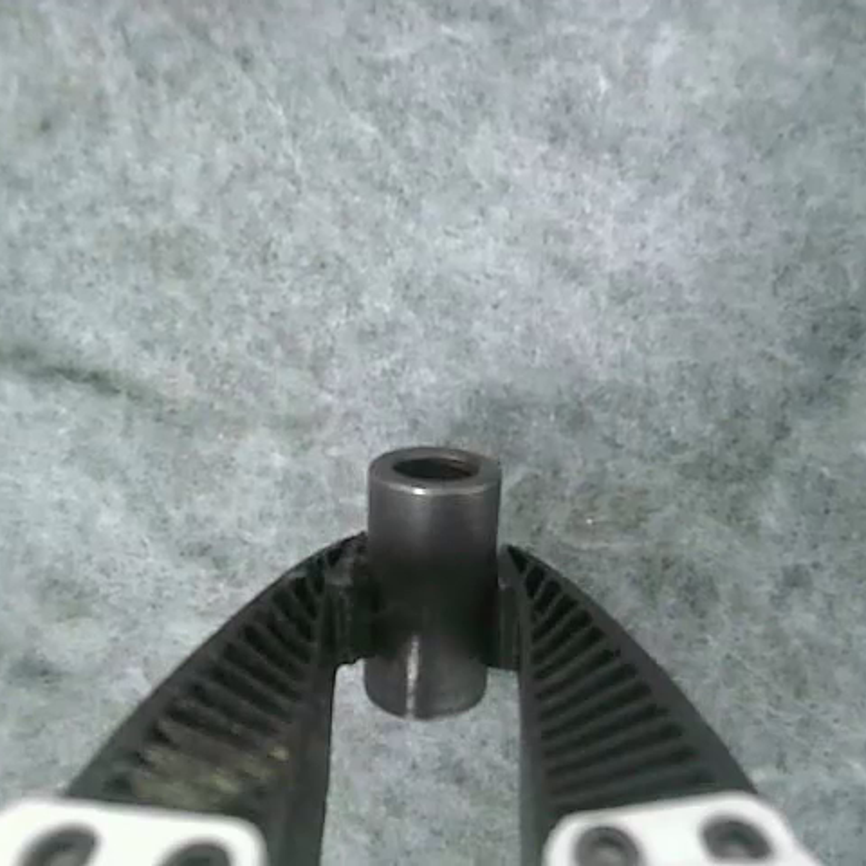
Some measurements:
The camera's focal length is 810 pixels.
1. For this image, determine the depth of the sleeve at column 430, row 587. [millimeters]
Seen from the camera, the sleeve at column 430, row 587 lies at a depth of 116 millimeters.
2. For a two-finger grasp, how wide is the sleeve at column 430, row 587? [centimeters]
A grasp on the sleeve at column 430, row 587 requires a jaw opening of about 1.8 centimeters.
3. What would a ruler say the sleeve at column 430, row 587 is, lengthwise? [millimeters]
Measured along its longest side, the sleeve at column 430, row 587 is about 40 millimeters.
